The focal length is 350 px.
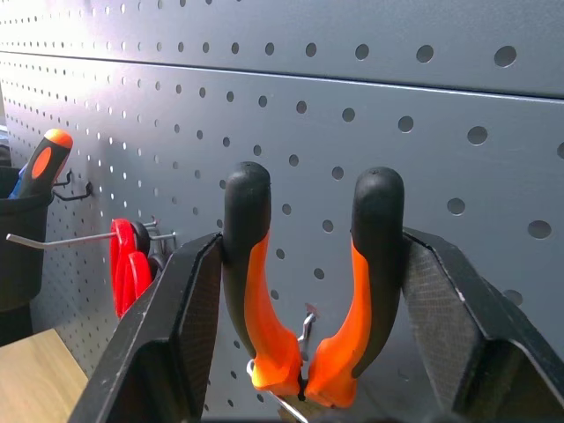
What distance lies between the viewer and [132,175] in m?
0.266

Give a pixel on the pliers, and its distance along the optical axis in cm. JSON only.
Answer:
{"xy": [351, 330], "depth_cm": 9.7}

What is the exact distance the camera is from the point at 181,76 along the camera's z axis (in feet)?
0.677

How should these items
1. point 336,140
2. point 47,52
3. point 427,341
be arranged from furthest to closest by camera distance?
point 47,52
point 336,140
point 427,341

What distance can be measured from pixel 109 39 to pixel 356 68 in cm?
21.6

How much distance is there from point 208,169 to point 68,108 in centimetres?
23.3

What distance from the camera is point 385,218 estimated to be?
0.081 metres

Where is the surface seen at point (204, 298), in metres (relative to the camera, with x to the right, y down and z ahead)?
(-0.016, 0.020, 0.079)

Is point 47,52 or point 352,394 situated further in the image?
point 47,52

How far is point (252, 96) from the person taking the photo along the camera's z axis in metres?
0.171

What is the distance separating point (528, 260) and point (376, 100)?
73 millimetres

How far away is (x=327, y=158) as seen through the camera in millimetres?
147

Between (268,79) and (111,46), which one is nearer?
(268,79)

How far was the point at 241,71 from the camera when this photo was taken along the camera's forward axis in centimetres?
17.5

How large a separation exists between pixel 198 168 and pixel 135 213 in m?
0.096

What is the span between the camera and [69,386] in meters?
0.432

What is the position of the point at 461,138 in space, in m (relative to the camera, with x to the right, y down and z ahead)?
(0.060, -0.024, 0.113)

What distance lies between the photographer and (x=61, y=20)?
32.5 centimetres
